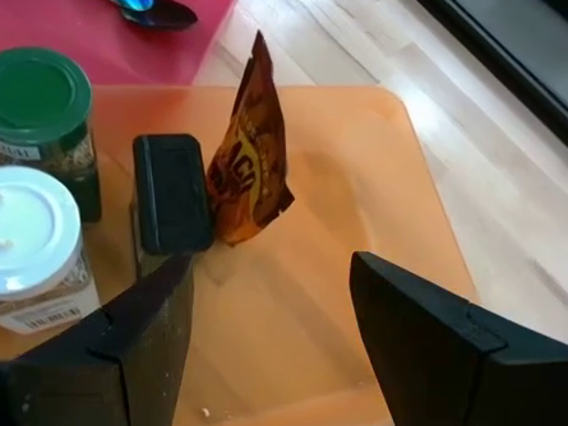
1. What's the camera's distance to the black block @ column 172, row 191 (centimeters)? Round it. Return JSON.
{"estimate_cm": 18}
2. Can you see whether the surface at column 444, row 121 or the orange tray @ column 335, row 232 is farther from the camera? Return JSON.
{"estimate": "surface at column 444, row 121"}
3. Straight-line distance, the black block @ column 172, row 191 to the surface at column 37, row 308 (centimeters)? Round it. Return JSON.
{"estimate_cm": 7}
